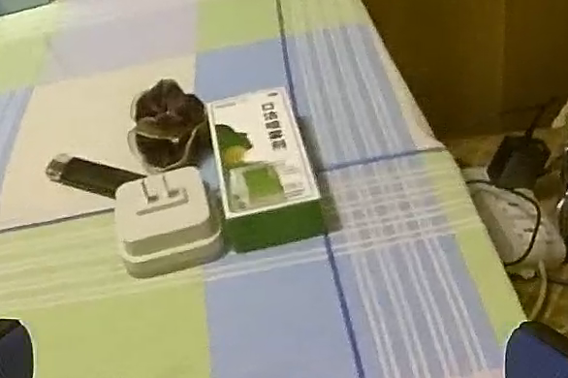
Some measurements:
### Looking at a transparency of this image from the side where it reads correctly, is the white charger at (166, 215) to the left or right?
left

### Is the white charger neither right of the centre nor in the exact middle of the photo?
yes

